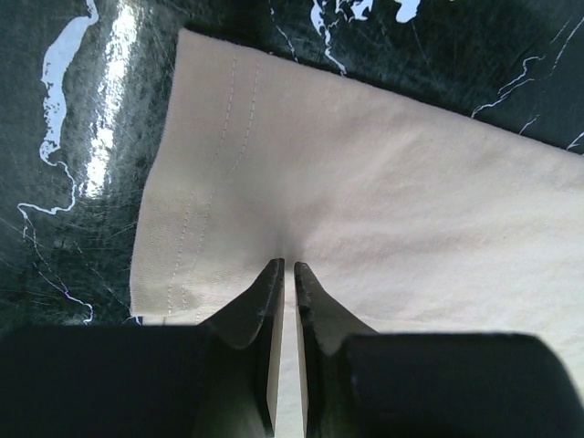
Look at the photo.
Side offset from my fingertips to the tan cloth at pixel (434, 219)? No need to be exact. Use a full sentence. The lateral offset of the tan cloth at pixel (434, 219) from the gripper fingertips is 6 centimetres to the right.
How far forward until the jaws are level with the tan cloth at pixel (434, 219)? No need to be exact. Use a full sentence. The forward distance from the fingertips along the tool axis to the tan cloth at pixel (434, 219) is 2 centimetres.
